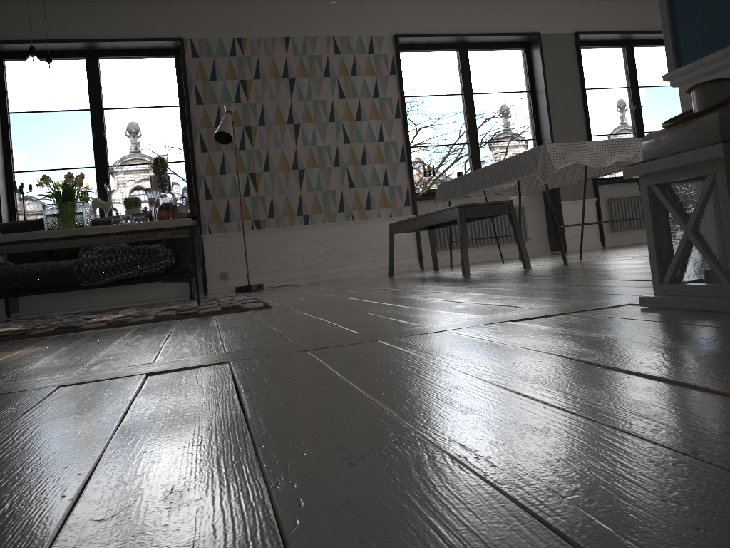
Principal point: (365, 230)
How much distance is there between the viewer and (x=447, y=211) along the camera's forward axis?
4.19 m

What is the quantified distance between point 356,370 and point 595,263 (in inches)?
122

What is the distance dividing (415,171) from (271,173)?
33.8 m

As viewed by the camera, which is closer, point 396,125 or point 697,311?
point 697,311

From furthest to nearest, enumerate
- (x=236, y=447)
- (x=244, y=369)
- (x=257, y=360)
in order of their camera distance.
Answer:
(x=257, y=360), (x=244, y=369), (x=236, y=447)

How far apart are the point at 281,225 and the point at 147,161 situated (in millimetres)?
31738

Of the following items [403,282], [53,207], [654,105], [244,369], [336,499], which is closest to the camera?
[336,499]

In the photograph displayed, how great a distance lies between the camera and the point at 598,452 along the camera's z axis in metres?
0.52

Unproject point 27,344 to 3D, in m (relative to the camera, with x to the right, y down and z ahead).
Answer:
(-1.26, 0.42, 2.35)

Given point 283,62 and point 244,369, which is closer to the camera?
point 244,369

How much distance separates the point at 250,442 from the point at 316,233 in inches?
237

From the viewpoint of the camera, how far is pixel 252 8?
21.9ft

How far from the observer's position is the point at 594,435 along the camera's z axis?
0.56 meters

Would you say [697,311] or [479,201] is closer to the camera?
[697,311]

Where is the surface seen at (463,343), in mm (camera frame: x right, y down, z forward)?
(186, 213, 1191)

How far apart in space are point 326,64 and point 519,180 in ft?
8.16

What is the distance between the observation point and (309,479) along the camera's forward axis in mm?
532

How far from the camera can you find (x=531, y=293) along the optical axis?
2.16 m

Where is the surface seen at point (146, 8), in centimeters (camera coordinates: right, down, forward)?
(-222, -225, 640)

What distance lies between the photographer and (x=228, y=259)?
643 centimetres

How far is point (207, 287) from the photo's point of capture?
6335mm

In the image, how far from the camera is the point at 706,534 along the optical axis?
1.19ft

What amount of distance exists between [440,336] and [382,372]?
0.36 meters
